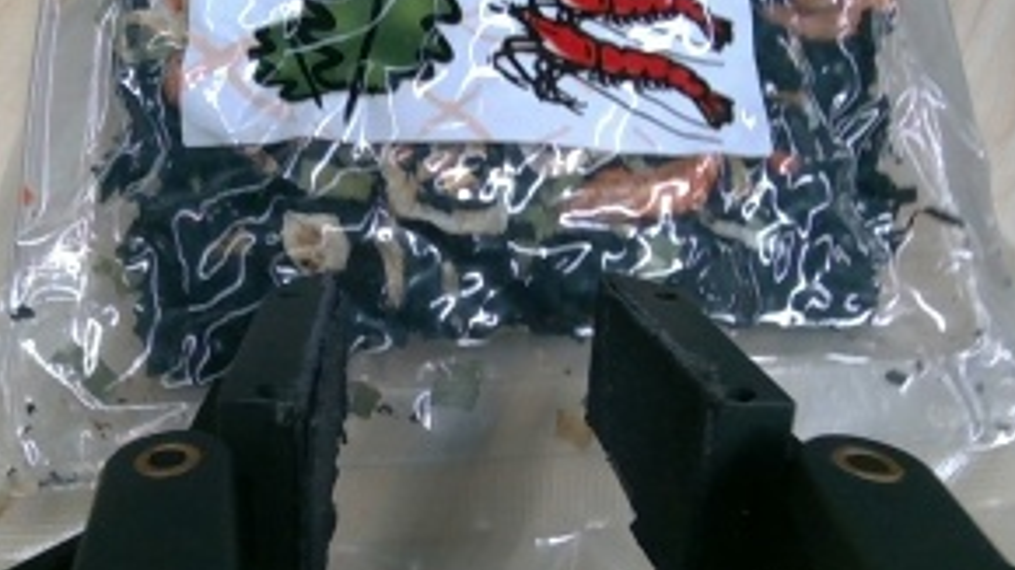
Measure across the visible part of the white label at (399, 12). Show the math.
Physical size ≈ 10.2 cm
Endpoints: (190, 12), (750, 12)
Size in the image = 750 − 190 = 560 px
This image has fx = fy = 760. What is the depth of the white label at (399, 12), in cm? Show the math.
Depth = focal length × physical size ÷ size in the image = 760 × 10.2 ÷ 560 = 13.8 cm
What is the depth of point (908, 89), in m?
0.14
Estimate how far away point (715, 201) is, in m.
0.13
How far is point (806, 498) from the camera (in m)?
0.06
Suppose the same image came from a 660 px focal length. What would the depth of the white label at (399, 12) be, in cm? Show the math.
Depth = focal length × physical size ÷ size in the image = 660 × 10.2 ÷ 560 = 12.0 cm
